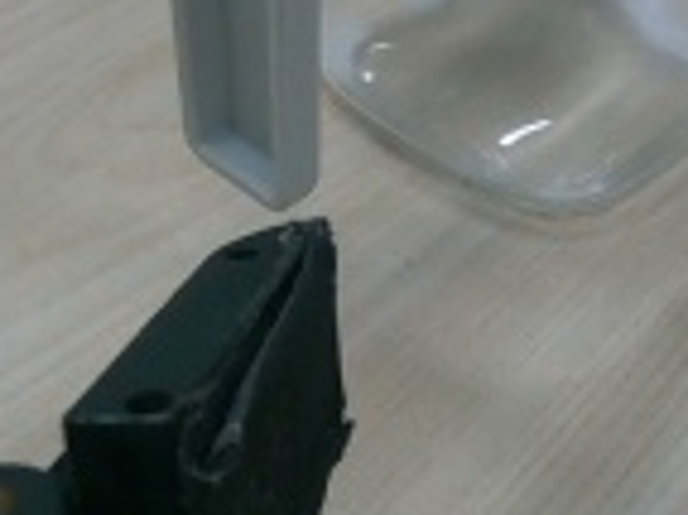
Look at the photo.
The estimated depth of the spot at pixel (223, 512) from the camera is 7.4 centimetres.
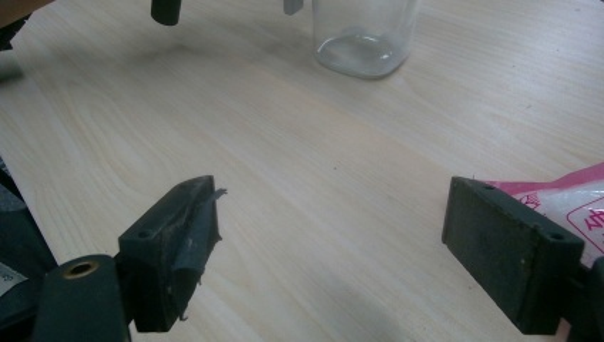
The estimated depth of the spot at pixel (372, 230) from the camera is 16.7 centimetres.
